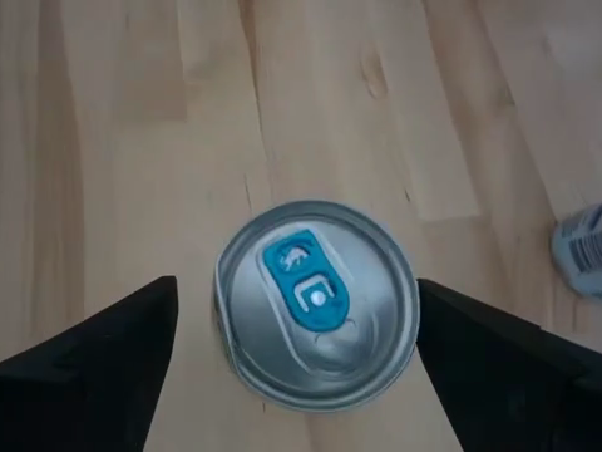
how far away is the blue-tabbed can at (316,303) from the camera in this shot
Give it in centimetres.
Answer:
around 10 cm
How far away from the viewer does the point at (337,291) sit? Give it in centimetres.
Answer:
around 10 cm
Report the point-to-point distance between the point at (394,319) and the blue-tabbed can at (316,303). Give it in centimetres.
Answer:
around 2 cm
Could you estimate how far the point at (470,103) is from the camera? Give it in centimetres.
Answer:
around 30 cm
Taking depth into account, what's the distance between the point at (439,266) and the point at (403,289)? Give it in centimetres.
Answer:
around 16 cm
